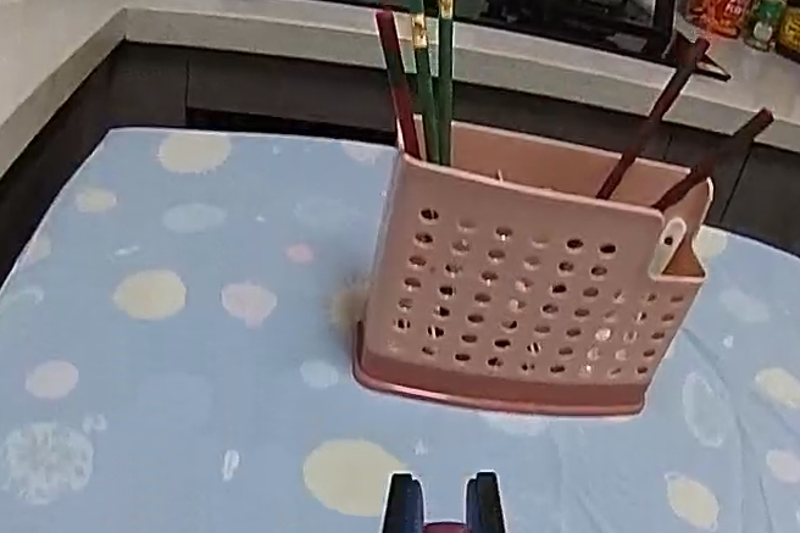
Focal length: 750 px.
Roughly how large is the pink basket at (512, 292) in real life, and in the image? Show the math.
Physical span ≈ 15.7 cm
Opposite edges: (510, 409), (563, 142)
Span in pixels = sqrt((563 - 510)^2 + (409 - 142)^2) = 272 px
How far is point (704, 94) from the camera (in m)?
0.875
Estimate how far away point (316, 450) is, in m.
0.381
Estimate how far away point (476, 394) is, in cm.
43.3
